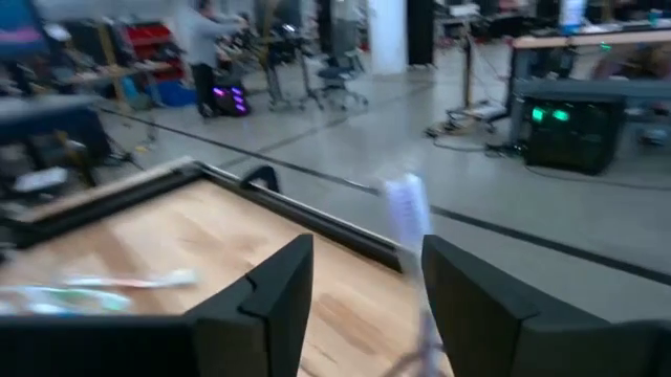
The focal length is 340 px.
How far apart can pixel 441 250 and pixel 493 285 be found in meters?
0.021

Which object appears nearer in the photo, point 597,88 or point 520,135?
point 597,88

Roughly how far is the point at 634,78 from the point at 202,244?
314.2cm

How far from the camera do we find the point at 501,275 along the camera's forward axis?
7.4cm

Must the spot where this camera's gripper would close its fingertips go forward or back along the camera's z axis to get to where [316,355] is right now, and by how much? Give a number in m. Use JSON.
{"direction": "forward", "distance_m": 0.187}

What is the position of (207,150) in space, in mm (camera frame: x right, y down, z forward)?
(-1404, -432, 3719)

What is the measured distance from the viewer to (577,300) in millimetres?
1384

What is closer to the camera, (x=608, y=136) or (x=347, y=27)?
(x=608, y=136)

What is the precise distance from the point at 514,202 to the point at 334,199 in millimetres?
1155

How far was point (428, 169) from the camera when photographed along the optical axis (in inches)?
105.52

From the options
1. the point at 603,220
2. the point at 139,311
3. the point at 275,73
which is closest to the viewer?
the point at 139,311

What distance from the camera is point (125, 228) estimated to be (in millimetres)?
544

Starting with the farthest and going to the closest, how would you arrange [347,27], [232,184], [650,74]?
[347,27]
[650,74]
[232,184]

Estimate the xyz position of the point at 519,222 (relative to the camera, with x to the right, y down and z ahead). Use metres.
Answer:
(1.041, 0.186, 1.915)

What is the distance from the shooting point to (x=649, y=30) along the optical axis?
2041 millimetres

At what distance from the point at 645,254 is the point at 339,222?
184.1 centimetres

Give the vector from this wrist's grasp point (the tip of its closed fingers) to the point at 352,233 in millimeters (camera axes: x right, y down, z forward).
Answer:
(12, 37, 324)

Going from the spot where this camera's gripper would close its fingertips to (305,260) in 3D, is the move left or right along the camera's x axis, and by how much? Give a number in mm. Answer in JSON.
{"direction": "left", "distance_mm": 18}

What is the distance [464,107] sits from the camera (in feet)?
11.586

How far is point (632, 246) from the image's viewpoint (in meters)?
1.633

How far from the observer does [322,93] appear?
5.135m

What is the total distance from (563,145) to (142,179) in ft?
8.660

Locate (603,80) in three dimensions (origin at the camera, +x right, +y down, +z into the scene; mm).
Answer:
(1818, -744, 2288)

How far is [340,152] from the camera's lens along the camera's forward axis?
322.4cm

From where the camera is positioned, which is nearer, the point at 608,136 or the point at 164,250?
the point at 164,250

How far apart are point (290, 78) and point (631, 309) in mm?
5039

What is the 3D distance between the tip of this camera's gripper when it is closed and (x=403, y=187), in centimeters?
4.7
